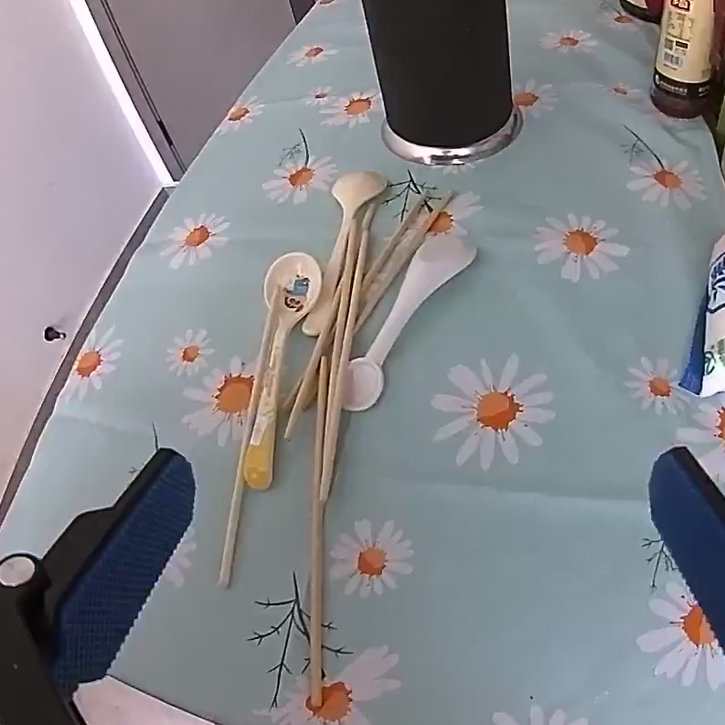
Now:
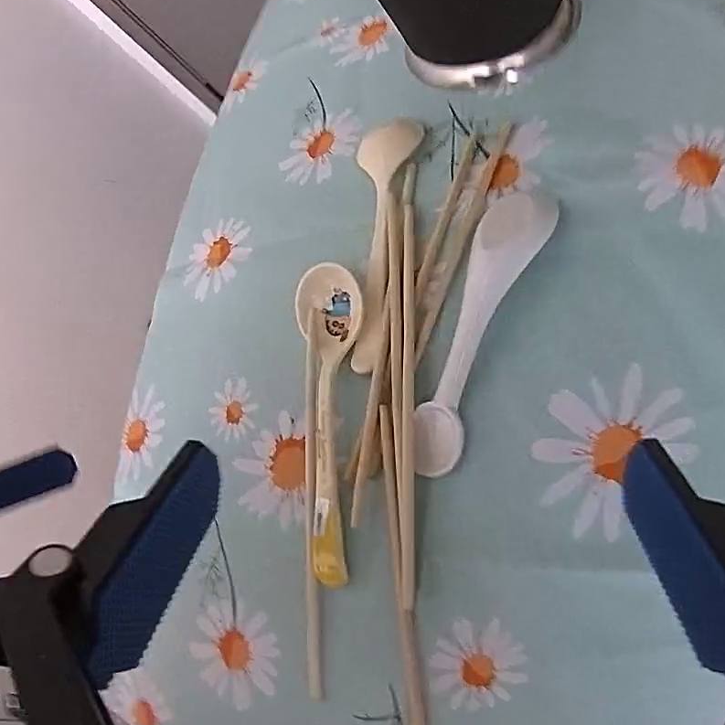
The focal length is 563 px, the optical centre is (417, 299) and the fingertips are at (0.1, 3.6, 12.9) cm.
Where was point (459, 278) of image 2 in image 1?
[395, 284]
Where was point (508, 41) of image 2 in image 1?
[465, 136]
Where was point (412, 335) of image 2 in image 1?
[354, 315]
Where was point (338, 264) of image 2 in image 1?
[308, 255]
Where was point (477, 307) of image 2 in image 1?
[408, 301]
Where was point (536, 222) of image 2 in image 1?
[461, 252]
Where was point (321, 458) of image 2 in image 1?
[267, 388]
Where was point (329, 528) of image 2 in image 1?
[263, 442]
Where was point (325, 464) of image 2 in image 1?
[270, 393]
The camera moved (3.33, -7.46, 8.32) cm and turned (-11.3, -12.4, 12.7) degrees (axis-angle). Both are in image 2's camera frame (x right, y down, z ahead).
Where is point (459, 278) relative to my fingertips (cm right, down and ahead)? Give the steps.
In image 1: (395, 284)
Lens distortion: small
Corrected for the turn = (395, 284) rotated by (11.3, 12.4, -12.7) degrees = (503, 162)
Disparity in y = 162 − 278 = -116 px
Pixels from centre = 162 − 299 = -137 px
Depth = (focal length × move down − pixels from centre × move ahead) / disparity = (563 × (-7.46) − (-137) × 8.32) / (-116) = (-4199.98 − (-1139.84)) / (-116) = -3060.14 / (-116) = 26.4 cm
Right of the camera = (x − centre x) × depth / focal length = (459 − 417) × 26.4 / 563 = 2.0 cm
Down from the camera = (y − centre y) × depth / focal length = (278 − 299) × 26.4 / 563 = -1.0 cm
Offset = (right, down, depth) − fingertips = (2.0, -1.0, 26.4) − (0.1, 3.6, 12.9) = (1.9, -4.6, 13.5) cm
Would the fingertips close on that exact spot? no
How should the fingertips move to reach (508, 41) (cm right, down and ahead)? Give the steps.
In image 1: (465, 136)
Lens distortion: too large to triangulate
Depth ≈ 29.2 cm
Right of the camera ≈ 5.2 cm
Down from the camera ≈ -14.6 cm
Offset = (right, down, depth) − fingertips = (5.2, -14.6, 29.2) − (0.1, 3.6, 12.9) = (5.1, -18.2, 16.3) cm
Would the fingertips close on that exact spot? no
